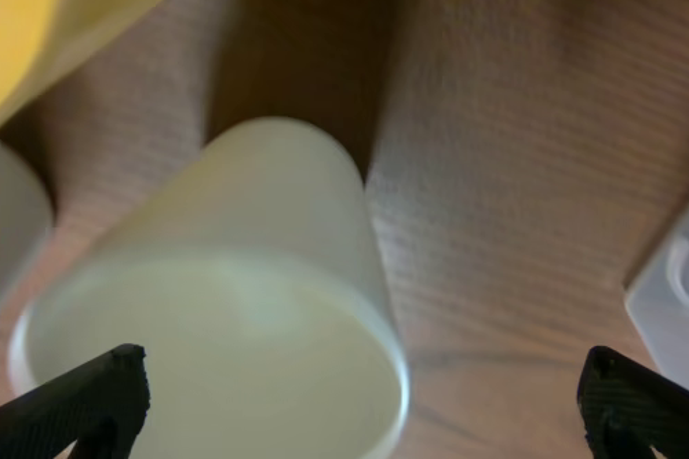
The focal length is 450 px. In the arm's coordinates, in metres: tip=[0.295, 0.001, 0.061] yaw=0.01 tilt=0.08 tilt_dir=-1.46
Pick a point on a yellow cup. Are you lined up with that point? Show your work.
Yellow cup: at (13, 18)
Spot straight below the gripper: (362, 204)
Gap right in the picture ~ -0.044 m
Gap up in the picture ~ 0.069 m
Picture right, in the arm's axes = (cos(yaw), sin(yaw)) = (cos(0.01), sin(0.01)) = (1.000, 0.010)
Picture up, in the arm's axes = (-sin(yaw), cos(yaw)) = (-0.010, 1.000)
Move = gap right * picture right + gap up * picture up = -0.044 * (1.000, 0.010) + 0.069 * (-0.010, 1.000) = (-0.045, 0.069) m
Goal = tip + move = (0.295, 0.001) + (-0.045, 0.069) = (0.250, 0.070) m
Length of the move = sqrt((-0.045)**2 + 0.069**2) = 0.082 m
Lined up (within 0.02 m)? 0.082 >= 0.02, so no
